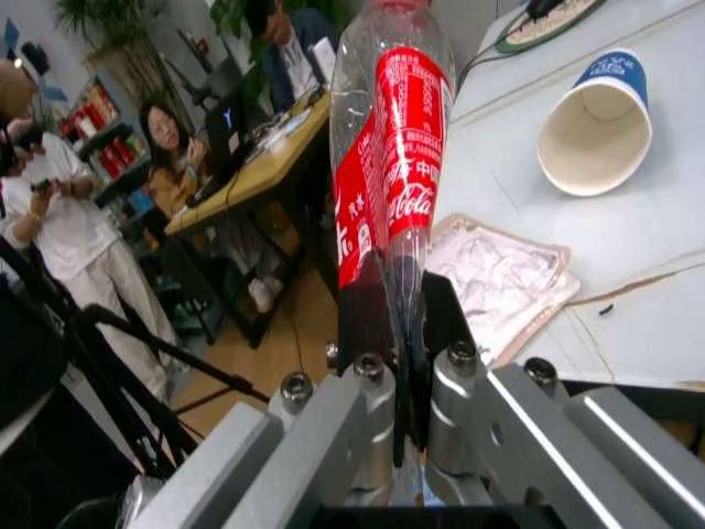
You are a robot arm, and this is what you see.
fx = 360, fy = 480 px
I'd like to know the distance between pixel (42, 205) and pixel (609, 267).
1: 520.6 centimeters 2: 110.0 centimeters 3: 239.3 centimeters
3
I'd like to know the distance between pixel (166, 182) and pixel (522, 243).
1: 199.6 centimeters 2: 480.3 centimeters 3: 309.7 centimeters
1
I'd like to know the distance between pixel (628, 254) and pixel (21, 387).
1: 85.8 centimeters 2: 40.5 centimeters
1
